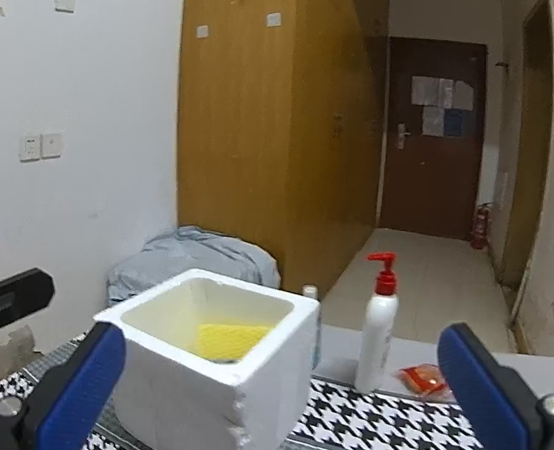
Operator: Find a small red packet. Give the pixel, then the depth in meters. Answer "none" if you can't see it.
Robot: <425, 379>, 0.47 m
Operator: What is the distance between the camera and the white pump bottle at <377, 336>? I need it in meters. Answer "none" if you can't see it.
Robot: 0.45 m
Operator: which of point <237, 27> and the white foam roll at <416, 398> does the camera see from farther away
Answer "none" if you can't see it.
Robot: none
